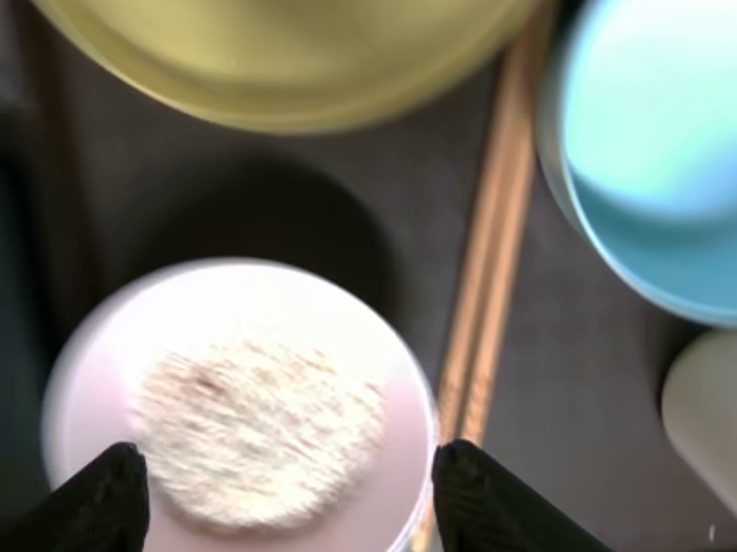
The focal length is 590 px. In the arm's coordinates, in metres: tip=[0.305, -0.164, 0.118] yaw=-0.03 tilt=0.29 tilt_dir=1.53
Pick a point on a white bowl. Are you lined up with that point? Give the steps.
White bowl: at (211, 293)
Going straight down, the gripper lands at: (281, 308)
Gap right in the image ~ -0.024 m
Gap up in the image ~ 0.005 m
Image right, in the arm's axes = (cos(yaw), sin(yaw)) = (cos(-0.03), sin(-0.03)) = (1.000, -0.030)
Image up, in the arm's axes = (-sin(yaw), cos(yaw)) = (0.030, 1.000)
Move = gap right * image right + gap up * image up = -0.024 * (1.000, -0.030) + 0.005 * (0.030, 1.000) = (-0.024, 0.006) m
Goal = tip + move = (0.305, -0.164) + (-0.024, 0.006) = (0.281, -0.158) m
Length of the move = sqrt((-0.024)**2 + 0.006**2) = 0.025 m
Lined up (within 0.02 m)? 0.025 >= 0.02, so no
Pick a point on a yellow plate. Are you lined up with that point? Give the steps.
Yellow plate: at (286, 36)
Going straight down, the gripper lands at: (281, 308)
Gap right in the image ~ 0.001 m
Gap up in the image ~ 0.092 m
Image right, in the arm's axes = (cos(yaw), sin(yaw)) = (cos(-0.03), sin(-0.03)) = (1.000, -0.030)
Image up, in the arm's axes = (-sin(yaw), cos(yaw)) = (0.030, 1.000)
Move = gap right * image right + gap up * image up = 0.001 * (1.000, -0.030) + 0.092 * (0.030, 1.000) = (0.004, 0.092) m
Goal = tip + move = (0.305, -0.164) + (0.004, 0.092) = (0.309, -0.072) m
Length of the move = sqrt(0.004**2 + 0.092**2) = 0.092 m
Lined up (within 0.02 m)? 0.092 >= 0.02, so no
